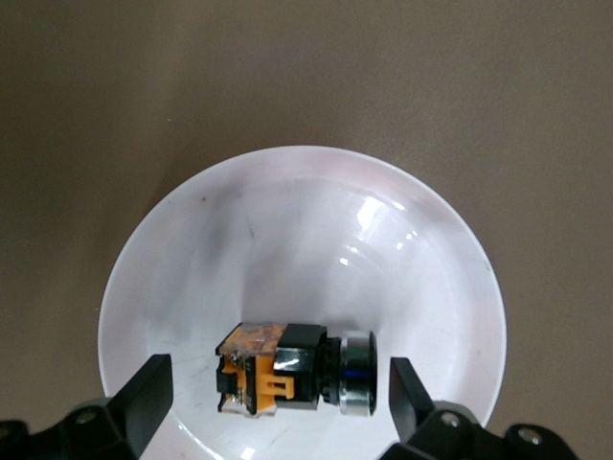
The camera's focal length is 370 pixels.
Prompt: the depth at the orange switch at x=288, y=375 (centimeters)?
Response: 14.8 cm

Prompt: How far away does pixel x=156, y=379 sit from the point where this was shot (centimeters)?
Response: 13.6 cm

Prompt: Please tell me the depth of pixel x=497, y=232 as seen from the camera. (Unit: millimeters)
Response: 182 mm

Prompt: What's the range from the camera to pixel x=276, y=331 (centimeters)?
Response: 16.9 cm

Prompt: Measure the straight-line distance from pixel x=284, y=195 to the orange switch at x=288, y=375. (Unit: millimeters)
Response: 78 mm

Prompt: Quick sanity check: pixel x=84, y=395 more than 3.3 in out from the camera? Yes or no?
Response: yes

